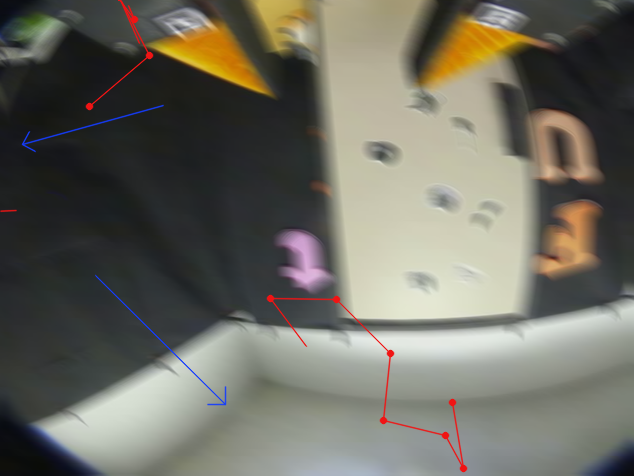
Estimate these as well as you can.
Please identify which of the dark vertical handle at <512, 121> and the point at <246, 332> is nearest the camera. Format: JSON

{"answer": "dark vertical handle at <512, 121>"}

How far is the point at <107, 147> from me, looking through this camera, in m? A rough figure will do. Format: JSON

{"answer_m": 0.7}

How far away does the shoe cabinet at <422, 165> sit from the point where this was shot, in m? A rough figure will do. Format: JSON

{"answer_m": 0.4}

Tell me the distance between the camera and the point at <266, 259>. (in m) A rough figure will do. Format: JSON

{"answer_m": 1.4}

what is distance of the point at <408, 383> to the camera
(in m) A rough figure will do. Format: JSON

{"answer_m": 1.5}

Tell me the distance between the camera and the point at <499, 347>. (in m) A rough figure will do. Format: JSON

{"answer_m": 1.2}

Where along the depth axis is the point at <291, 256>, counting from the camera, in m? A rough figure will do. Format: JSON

{"answer_m": 1.3}

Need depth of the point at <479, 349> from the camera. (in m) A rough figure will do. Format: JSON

{"answer_m": 1.2}

